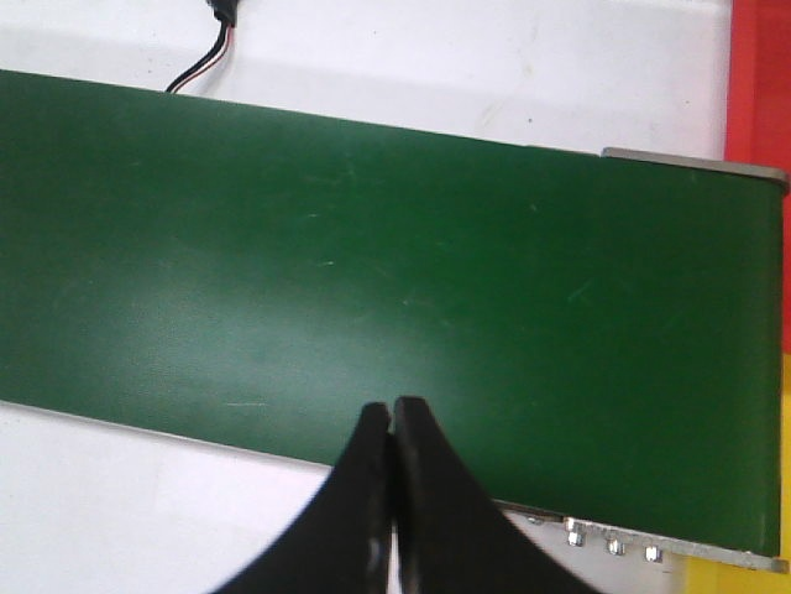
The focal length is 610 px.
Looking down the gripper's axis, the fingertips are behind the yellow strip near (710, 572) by 4.1 inches.
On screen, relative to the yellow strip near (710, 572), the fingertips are higher.
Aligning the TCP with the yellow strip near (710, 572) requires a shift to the right.
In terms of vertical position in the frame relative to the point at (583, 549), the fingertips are further up.
